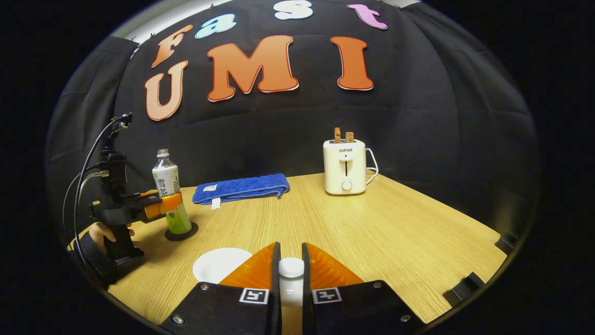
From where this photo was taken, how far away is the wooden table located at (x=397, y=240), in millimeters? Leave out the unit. 230
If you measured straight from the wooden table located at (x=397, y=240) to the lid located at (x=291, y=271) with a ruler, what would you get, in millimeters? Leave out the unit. 232
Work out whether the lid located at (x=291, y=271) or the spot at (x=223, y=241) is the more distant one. spot at (x=223, y=241)
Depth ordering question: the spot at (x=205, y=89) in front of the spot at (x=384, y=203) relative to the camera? no
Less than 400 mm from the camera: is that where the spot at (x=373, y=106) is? no
